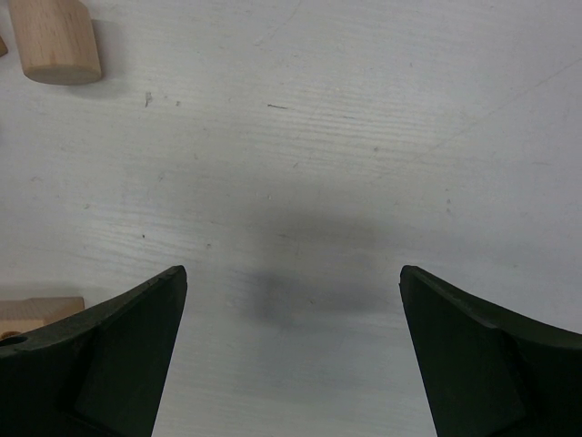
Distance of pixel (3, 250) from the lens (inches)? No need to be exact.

7 inches

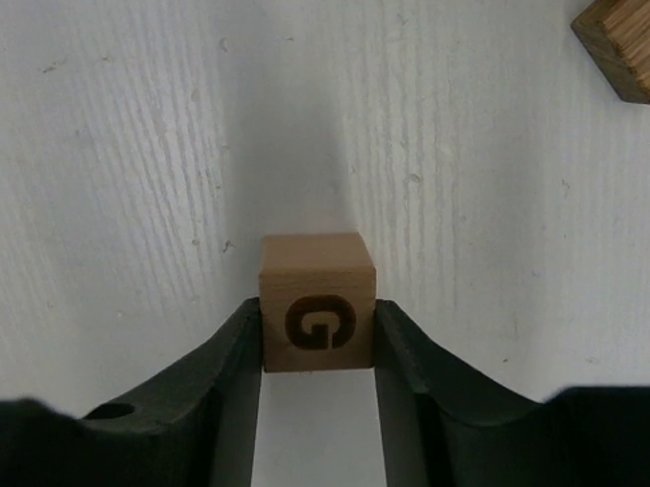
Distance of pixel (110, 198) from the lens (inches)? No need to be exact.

6 inches

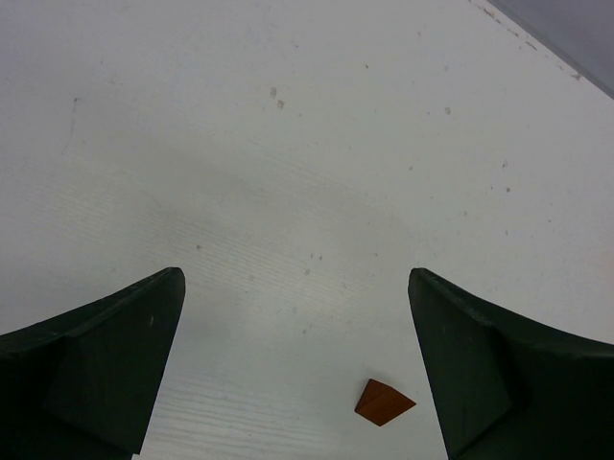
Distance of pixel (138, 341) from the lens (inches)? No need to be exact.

4 inches

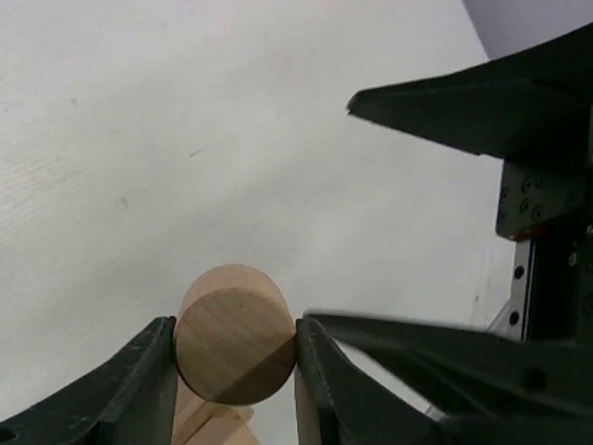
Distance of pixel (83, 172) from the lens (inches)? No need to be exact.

13 inches

